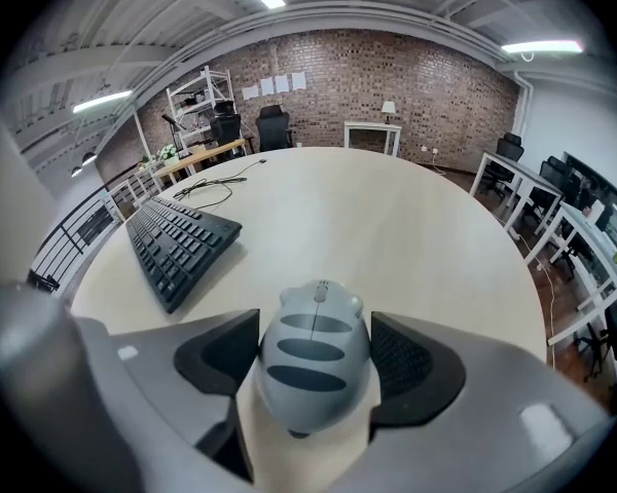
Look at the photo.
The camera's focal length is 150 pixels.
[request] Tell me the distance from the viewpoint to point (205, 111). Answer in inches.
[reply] Approx. 79.9 in
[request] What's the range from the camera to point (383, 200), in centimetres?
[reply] Approx. 23.9 cm
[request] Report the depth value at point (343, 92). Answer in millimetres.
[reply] Approx. 1675 mm
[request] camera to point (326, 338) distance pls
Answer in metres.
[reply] Approx. 0.077 m
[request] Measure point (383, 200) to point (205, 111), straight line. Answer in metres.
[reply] Approx. 3.758 m
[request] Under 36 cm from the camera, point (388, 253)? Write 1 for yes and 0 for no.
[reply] 1
